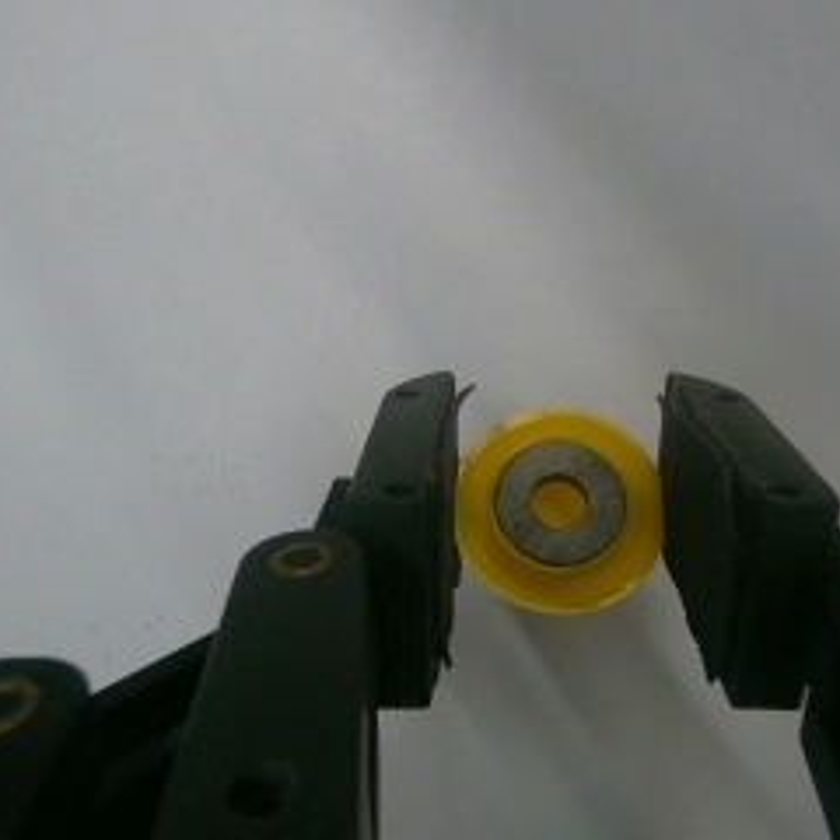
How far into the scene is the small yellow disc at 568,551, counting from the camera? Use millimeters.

Its depth is about 90 mm.

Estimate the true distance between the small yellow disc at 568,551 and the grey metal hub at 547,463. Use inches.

~0.4 in

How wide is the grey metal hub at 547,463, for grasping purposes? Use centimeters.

The grey metal hub at 547,463: about 1.5 cm.

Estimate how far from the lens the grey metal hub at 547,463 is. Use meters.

It's about 0.089 m away.

